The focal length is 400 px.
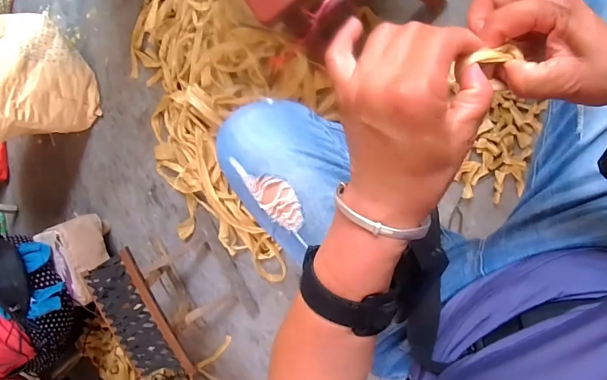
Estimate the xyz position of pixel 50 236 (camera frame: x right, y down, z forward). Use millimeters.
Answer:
(-861, 150, 1149)

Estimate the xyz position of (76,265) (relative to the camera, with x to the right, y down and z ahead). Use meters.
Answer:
(-0.734, 0.230, 1.117)

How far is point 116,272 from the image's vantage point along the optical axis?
0.903 metres

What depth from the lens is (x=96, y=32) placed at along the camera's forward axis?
120.5cm

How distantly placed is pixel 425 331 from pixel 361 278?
0.528 feet

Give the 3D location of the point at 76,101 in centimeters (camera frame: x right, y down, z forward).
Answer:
(-76.9, -27.8, 116.6)

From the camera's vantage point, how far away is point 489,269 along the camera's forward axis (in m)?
0.351

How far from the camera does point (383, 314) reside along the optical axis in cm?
25.5

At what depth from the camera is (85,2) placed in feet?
4.135

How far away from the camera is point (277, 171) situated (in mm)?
398

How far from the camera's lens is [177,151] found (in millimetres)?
1032

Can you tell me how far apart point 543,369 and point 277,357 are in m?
0.191

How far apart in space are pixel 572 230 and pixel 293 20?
483 mm

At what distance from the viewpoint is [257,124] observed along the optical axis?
40.3 centimetres

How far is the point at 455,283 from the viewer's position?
37.8 cm

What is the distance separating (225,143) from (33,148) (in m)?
1.650
